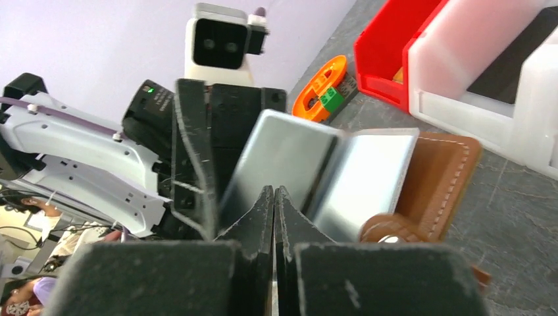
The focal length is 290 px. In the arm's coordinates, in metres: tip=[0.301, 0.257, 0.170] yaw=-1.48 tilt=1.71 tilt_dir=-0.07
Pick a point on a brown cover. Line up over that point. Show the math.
Brown cover: pixel (433, 191)
Spot straight below the gripper: (438, 290)
Error right in the image ~ 0.062 m
Error up in the image ~ -0.031 m (measured parallel to the ground, though from here the point appears above the landing spot)
Image right, in the arm's axes = (cos(yaw), sin(yaw)) = (cos(-1.48), sin(-1.48)) = (0.091, -0.996)
Image up, in the arm's axes = (-sin(yaw), cos(yaw)) = (0.996, 0.091)
Move = error right * image right + error up * image up = 0.062 * (0.091, -0.996) + (-0.031) * (0.996, 0.091) = (-0.025, -0.065) m
Goal = tip + move = (0.301, 0.257) + (-0.025, -0.065) = (0.276, 0.192) m
Distance to move = sqrt((-0.025)**2 + (-0.065)**2) = 0.070 m
Lined up to begin with (within 0.02 m)? 0.070 >= 0.02, so no
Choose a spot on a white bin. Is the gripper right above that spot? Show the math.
White bin: pixel (475, 26)
Spot straight below the gripper: (438, 290)
Error right in the image ~ 0.148 m
Error up in the image ~ 0.167 m
Image right, in the arm's axes = (cos(yaw), sin(yaw)) = (cos(-1.48), sin(-1.48)) = (0.091, -0.996)
Image up, in the arm's axes = (-sin(yaw), cos(yaw)) = (0.996, 0.091)
Move = error right * image right + error up * image up = 0.148 * (0.091, -0.996) + 0.167 * (0.996, 0.091) = (0.180, -0.132) m
Goal = tip + move = (0.301, 0.257) + (0.180, -0.132) = (0.481, 0.125) m
Distance to move = sqrt(0.180**2 + (-0.132)**2) = 0.223 m
Lined up (within 0.02 m)? 0.223 >= 0.02, so no
